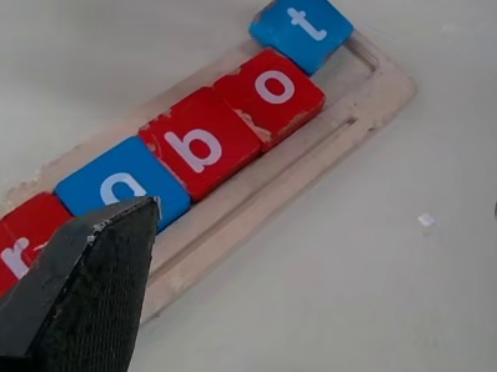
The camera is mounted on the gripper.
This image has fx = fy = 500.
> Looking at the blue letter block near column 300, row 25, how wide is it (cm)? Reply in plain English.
The real-world width of the blue letter block near column 300, row 25 is close to 3.0 cm.
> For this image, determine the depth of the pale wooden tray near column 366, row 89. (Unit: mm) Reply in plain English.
The distance from the camera to the pale wooden tray near column 366, row 89 is 199 mm.
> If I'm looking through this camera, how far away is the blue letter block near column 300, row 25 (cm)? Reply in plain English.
Seen from the camera, the blue letter block near column 300, row 25 lies at a depth of 19.0 cm.
